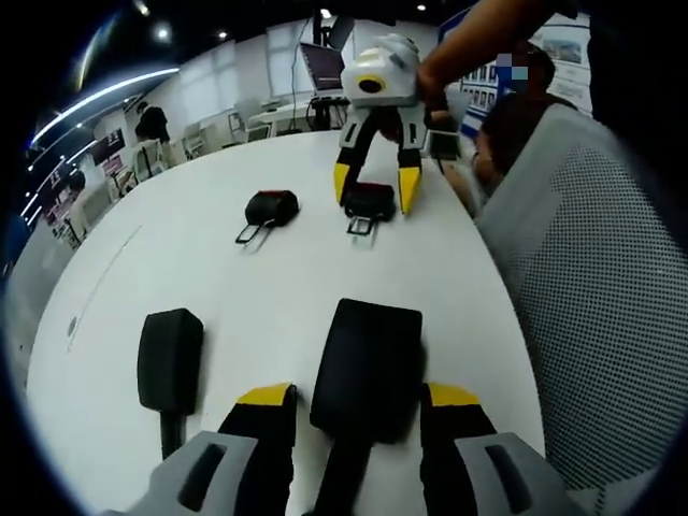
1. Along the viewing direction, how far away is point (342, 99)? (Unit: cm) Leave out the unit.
55.3
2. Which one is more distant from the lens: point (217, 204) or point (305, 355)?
point (217, 204)
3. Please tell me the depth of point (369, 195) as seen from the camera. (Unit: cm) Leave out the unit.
22.1
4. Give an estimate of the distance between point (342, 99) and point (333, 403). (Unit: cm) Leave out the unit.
76.0
